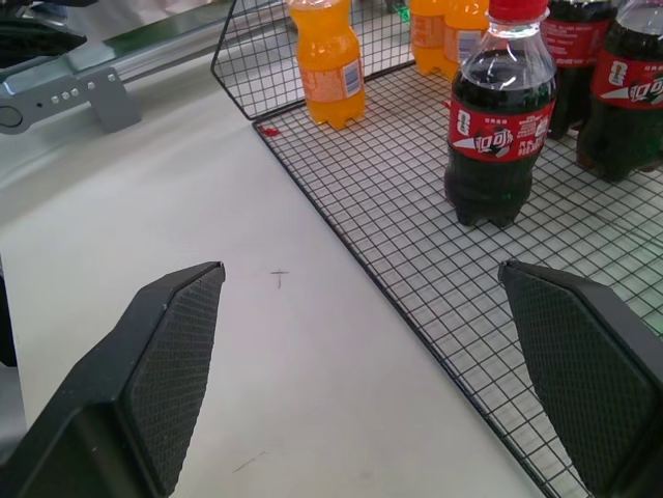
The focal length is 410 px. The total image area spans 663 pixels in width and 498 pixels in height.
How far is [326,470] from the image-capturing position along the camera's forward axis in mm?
212

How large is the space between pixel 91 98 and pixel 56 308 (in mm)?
268

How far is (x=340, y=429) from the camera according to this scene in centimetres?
22.6

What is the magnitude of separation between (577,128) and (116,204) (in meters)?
0.429

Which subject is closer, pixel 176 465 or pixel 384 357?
pixel 176 465

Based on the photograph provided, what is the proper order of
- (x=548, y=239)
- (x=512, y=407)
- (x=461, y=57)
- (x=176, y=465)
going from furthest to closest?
(x=461, y=57)
(x=548, y=239)
(x=512, y=407)
(x=176, y=465)

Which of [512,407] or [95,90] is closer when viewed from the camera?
[512,407]

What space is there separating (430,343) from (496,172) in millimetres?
118

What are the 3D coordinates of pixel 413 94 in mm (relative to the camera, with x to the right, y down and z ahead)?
(96, -170, 457)

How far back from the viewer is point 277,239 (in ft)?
1.090

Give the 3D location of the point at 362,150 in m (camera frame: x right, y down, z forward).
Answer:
(0.033, -0.094, 0.400)

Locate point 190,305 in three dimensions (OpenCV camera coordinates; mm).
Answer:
(-27, 11, 79)

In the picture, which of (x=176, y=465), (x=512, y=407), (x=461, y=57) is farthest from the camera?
(x=461, y=57)

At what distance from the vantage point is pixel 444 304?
271 millimetres

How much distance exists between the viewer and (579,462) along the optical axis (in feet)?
0.236

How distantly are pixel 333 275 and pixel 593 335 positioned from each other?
23.5 centimetres

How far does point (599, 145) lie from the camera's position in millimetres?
303

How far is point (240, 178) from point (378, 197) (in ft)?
0.445

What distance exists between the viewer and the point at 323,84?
388 mm

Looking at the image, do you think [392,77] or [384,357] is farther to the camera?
[392,77]

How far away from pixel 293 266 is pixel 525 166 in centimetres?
17.4

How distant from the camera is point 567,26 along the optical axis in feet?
0.963

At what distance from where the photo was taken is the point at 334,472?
0.691 feet
